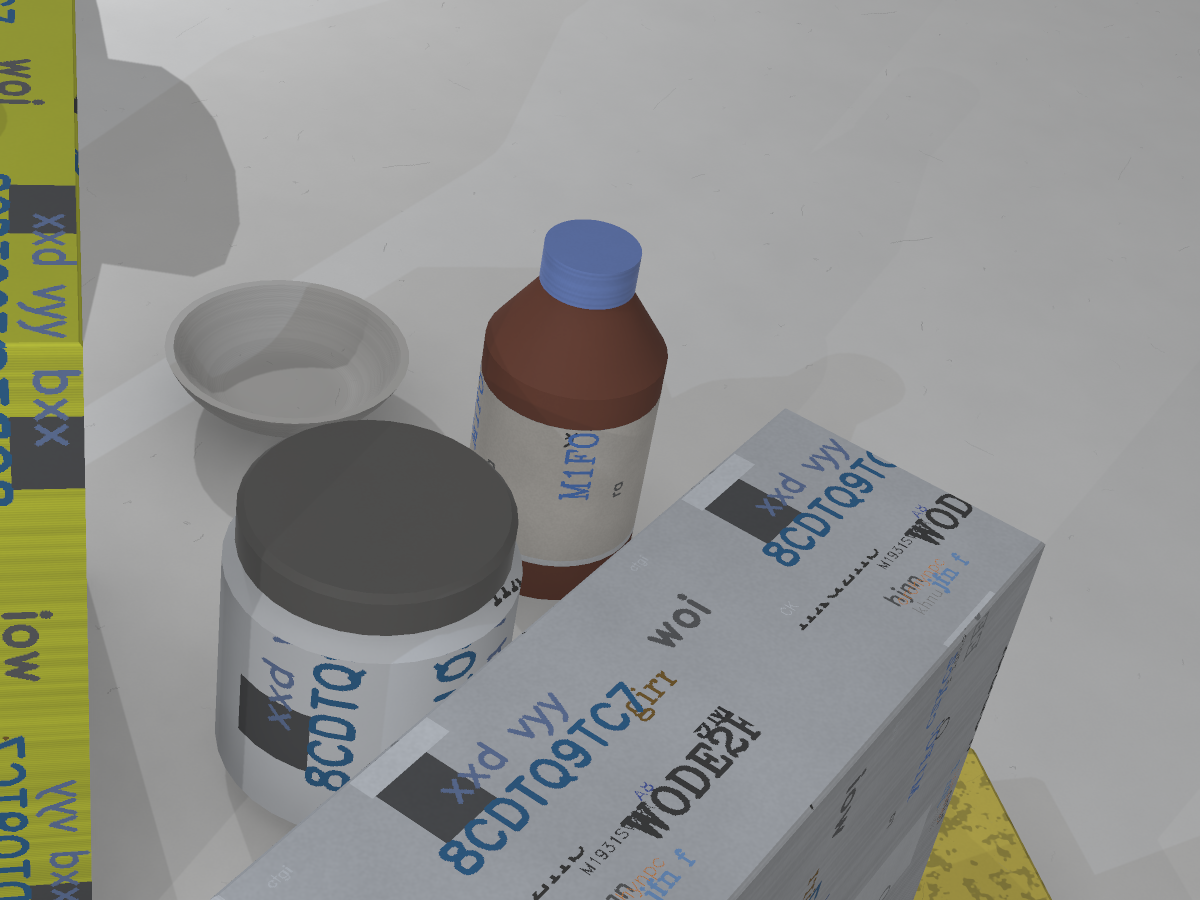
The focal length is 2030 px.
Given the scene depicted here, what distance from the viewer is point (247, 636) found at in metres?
0.543

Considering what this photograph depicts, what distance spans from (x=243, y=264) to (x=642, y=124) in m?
0.220

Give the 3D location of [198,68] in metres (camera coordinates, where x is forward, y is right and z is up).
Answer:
(0.908, -0.179, 0.170)

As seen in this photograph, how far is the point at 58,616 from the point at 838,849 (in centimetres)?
19.2

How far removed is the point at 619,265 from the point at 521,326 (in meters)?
0.037

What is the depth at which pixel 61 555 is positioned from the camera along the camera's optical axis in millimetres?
439

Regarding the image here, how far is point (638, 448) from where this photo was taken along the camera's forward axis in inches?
25.35

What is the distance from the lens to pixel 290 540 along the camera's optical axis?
20.98 inches

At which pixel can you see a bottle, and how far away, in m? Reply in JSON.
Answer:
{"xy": [572, 403], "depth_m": 0.618}

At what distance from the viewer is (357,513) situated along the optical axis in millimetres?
545

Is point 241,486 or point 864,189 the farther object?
point 864,189

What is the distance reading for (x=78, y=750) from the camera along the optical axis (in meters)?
0.478

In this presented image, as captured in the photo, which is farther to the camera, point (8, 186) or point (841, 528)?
point (8, 186)

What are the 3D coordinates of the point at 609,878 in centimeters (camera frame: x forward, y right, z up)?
(30.3, 0.1, -6.4)

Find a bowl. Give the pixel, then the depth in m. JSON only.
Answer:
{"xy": [286, 355], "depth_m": 0.745}

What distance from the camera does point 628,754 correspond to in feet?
1.062

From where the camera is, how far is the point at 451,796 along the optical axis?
1.022ft

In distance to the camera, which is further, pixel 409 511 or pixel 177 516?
pixel 177 516

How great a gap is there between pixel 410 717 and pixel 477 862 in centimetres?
24.7
